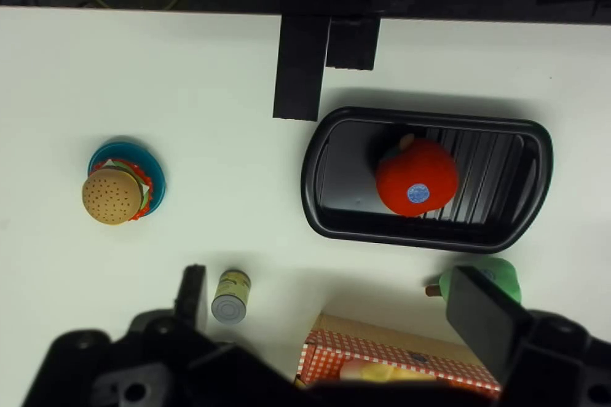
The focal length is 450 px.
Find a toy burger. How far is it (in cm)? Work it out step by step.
Pixel: (123, 188)
Endpoints: (82, 191), (162, 171)
Apparent size = √((162 - 82)² + (191 - 171)²) = 82 px
Physical size ≈ 9.6 cm
Depth = focal length × physical size / apparent size = 450 × 9.6 / 82 = 52.7 cm
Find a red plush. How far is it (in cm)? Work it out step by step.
Pixel: (418, 174)
Endpoints: (400, 153), (436, 209)
Apparent size = √((436 - 400)² + (209 - 153)²) = 67 px
Physical size ≈ 6.9 cm
Depth = focal length × physical size / apparent size = 450 × 6.9 / 67 = 46.3 cm
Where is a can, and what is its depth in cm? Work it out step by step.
Pixel: (230, 302)
Endpoints: (226, 323), (236, 269)
Apparent size = √((236 - 226)² + (323 - 269)²) = 55 px
Physical size ≈ 7.3 cm
Depth = focal length × physical size / apparent size = 450 × 7.3 / 55 = 59.7 cm
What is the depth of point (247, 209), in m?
0.563
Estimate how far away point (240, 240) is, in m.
0.582
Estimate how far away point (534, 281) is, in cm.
55.3
